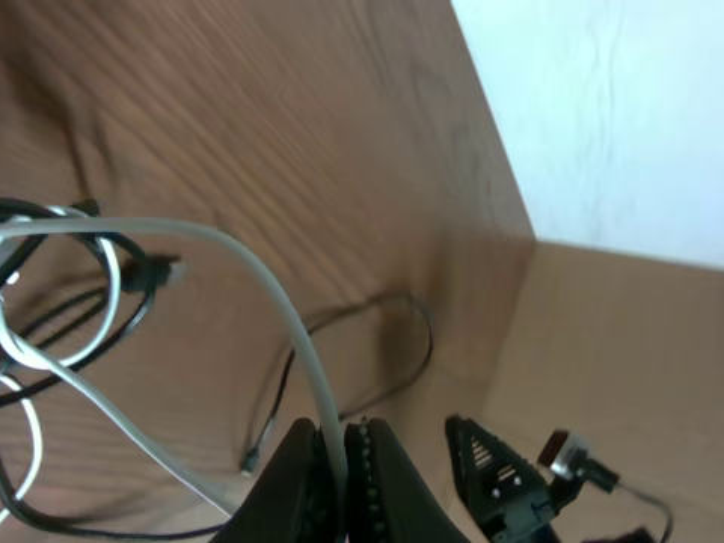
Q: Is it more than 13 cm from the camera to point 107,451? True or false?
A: True
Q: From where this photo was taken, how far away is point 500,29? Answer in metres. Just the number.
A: 0.549
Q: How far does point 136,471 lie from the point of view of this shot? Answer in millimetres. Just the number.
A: 313
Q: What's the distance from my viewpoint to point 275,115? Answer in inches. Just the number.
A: 13.7
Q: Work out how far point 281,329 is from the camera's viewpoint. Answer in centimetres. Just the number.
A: 40.8
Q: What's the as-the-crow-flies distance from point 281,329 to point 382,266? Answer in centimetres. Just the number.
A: 16.3
